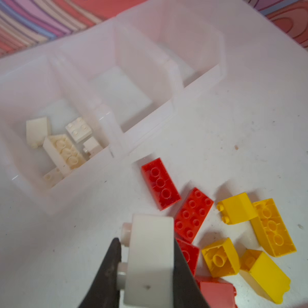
Question: How much greater is the camera distance to pixel [286, 32] than to the legos at [192, 213]? No need to be exact.
Answer: 0.27 m

Question: How much greater is the camera distance to pixel [236, 149] than to pixel [6, 88]? No need to be exact.
Answer: 0.09 m

Question: How much greater is the camera distance to pixel [15, 284] than to the white brick at [150, 266]? No need to be exact.
Answer: 0.13 m

Question: How much greater is the camera distance to pixel [243, 127] than to pixel [228, 239]? No need to be exact.
Answer: 0.09 m

